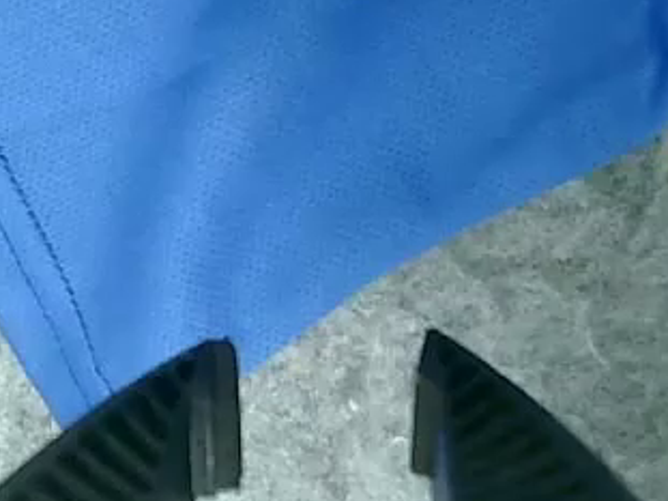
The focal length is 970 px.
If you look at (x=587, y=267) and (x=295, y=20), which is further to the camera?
(x=587, y=267)

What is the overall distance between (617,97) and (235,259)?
0.277 feet

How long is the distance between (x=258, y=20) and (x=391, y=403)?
9.2 centimetres

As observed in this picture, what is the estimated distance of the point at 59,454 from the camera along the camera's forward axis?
4.16 inches

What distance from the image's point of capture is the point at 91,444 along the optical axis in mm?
108

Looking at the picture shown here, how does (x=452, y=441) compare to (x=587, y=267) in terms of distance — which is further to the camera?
(x=587, y=267)

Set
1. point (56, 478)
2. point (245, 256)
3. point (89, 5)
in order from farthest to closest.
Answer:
point (245, 256) → point (89, 5) → point (56, 478)

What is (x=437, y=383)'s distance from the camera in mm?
123

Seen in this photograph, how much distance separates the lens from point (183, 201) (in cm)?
20.0

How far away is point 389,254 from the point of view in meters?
0.207

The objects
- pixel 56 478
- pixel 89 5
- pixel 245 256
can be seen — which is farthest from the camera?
pixel 245 256

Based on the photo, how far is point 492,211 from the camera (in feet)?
0.669

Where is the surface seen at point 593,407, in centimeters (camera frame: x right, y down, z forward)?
(5.9, 3.6, 22.6)

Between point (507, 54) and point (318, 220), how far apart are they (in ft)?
0.167

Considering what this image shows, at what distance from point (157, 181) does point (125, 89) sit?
20 mm

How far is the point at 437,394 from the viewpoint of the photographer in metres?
0.121

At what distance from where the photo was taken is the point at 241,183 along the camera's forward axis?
0.653 feet

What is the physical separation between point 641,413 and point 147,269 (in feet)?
0.383

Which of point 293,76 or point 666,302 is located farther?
point 666,302

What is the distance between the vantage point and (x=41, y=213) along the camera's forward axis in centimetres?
20.0

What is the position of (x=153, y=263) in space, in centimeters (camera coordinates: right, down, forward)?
(-3.9, 0.3, 20.6)

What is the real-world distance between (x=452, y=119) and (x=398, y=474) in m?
0.087

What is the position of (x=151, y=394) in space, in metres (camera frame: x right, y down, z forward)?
(-0.022, 0.017, 0.118)
